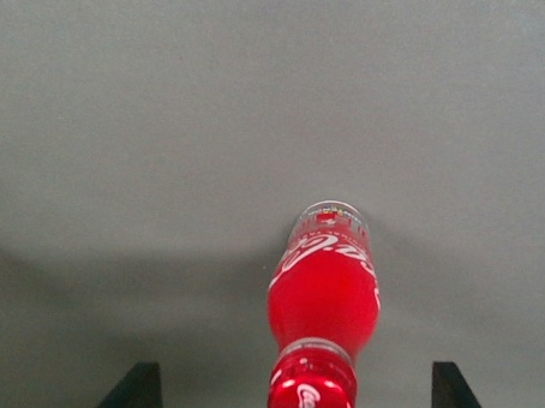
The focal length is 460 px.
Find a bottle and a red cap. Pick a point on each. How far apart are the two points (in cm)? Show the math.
Bottle: at (323, 303), depth ≈ 18.2 cm
Red cap: at (312, 387), depth ≈ 14.3 cm
Offset across the image ≈ 1.9 cm
Depth offset = 18.2 - 14.3 = 3.9 cm
Total distance = sqrt(offset across the image^2 + depth offset^2) = sqrt(1.9^2 + 3.9^2) = 4.3 cm
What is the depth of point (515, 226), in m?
0.313
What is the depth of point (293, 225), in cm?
31.5
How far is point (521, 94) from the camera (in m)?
0.291
